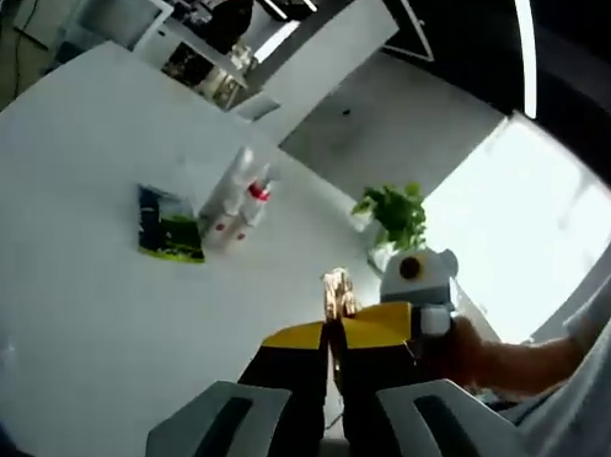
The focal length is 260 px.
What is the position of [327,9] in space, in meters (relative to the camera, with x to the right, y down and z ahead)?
(0.182, -2.603, 2.302)

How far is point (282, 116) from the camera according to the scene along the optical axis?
2909 millimetres

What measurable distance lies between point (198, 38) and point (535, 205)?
4.04m

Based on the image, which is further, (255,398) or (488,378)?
(488,378)

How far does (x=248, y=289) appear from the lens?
0.45 m

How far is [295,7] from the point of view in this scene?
14.139 feet

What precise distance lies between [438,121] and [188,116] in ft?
9.40

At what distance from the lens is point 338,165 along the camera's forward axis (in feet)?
10.84

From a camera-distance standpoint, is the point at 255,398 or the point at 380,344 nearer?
the point at 255,398

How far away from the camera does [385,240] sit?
1.10 m

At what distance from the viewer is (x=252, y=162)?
40.0cm

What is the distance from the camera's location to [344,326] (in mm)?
105

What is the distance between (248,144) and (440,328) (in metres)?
0.99

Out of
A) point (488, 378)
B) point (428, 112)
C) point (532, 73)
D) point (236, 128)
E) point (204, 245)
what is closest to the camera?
point (488, 378)

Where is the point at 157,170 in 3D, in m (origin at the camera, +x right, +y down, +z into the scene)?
(-0.305, -0.110, 0.463)

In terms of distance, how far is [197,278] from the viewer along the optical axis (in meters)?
0.37

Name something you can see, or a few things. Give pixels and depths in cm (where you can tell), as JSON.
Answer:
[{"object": "white table", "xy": [62, 278]}, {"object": "potted plant", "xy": [395, 216], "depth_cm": 113.7}, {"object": "gold foil sachet", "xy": [336, 292]}]

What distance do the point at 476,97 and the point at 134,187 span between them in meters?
3.40
